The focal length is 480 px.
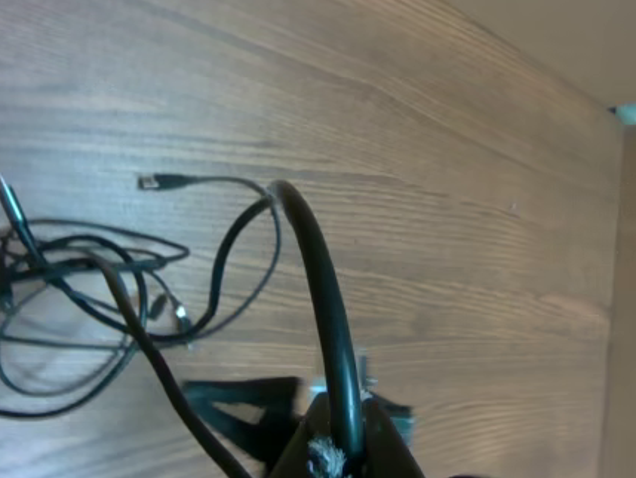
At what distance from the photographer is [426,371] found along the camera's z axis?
0.620 metres

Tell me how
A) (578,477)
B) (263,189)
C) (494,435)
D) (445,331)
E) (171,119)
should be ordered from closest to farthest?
(171,119) → (263,189) → (445,331) → (494,435) → (578,477)

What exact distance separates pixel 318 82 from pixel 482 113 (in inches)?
11.13

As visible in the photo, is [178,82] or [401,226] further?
[401,226]

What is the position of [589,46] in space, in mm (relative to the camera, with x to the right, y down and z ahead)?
(407, -288, 694)

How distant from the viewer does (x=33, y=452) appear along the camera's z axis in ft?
1.271

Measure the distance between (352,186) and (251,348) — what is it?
21.1 cm

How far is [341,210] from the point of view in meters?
0.548

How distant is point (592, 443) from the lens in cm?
86.2

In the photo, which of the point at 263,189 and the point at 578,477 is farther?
the point at 578,477

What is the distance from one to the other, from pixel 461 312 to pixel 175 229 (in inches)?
16.03

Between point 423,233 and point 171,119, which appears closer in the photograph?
point 171,119

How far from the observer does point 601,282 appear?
2.887ft

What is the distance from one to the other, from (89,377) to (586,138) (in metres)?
0.861

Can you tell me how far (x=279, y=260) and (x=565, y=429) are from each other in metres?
0.648

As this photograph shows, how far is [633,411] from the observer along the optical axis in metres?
0.846

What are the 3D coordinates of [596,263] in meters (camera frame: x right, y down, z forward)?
(0.528, 0.046, 0.869)

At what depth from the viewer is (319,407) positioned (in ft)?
0.278

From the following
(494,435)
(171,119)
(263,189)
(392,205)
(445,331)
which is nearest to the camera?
(171,119)

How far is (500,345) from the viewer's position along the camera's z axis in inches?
27.88

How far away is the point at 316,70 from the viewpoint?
53.1cm

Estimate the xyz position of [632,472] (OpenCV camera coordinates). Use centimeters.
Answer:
(58.2, 43.3, 83.1)

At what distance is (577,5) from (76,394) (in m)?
0.719
